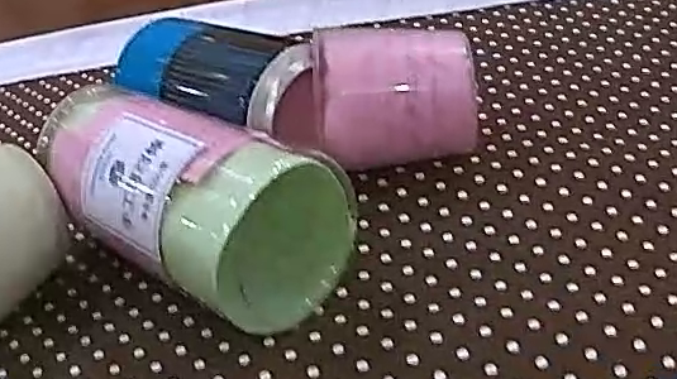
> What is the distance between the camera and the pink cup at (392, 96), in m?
0.326 m
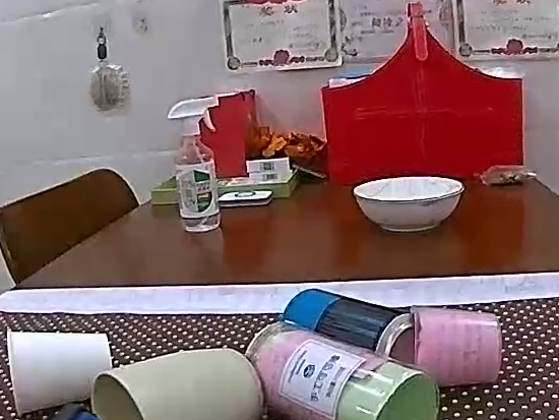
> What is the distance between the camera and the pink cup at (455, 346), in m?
0.463 m
